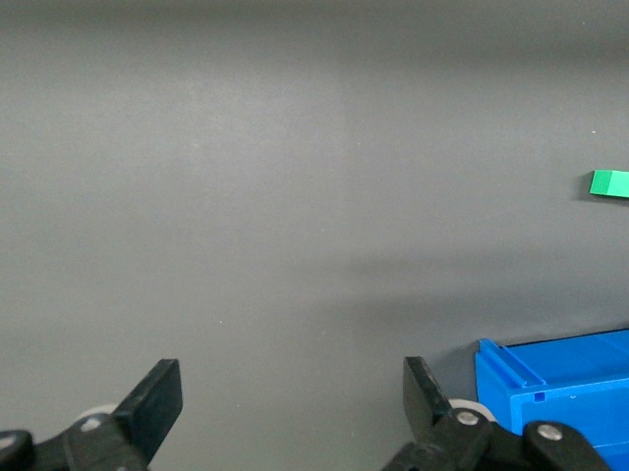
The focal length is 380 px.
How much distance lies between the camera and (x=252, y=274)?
0.576 metres

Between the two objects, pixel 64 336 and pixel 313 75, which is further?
pixel 64 336

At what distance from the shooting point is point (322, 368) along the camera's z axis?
0.605 meters

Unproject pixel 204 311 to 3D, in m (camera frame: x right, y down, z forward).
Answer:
(-0.173, 0.111, 0.585)

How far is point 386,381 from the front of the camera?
61.1 cm

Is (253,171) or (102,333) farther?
(102,333)

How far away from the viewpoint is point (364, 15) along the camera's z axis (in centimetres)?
51.5

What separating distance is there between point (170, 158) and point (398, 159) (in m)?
0.327

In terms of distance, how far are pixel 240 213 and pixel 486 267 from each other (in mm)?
382

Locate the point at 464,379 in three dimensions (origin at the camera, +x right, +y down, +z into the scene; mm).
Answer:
(237, 226, 612)

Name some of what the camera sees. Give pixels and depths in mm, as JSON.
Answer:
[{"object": "bin", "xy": [560, 384], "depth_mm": 461}, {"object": "green cube", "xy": [609, 183], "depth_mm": 537}]

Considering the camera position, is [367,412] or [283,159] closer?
[283,159]

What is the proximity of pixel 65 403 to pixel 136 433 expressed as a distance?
638 millimetres

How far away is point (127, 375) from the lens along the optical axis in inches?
23.65

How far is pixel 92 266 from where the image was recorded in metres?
0.569

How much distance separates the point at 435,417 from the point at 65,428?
71.7 cm

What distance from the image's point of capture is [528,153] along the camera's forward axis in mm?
552

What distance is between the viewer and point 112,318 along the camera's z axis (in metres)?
0.584
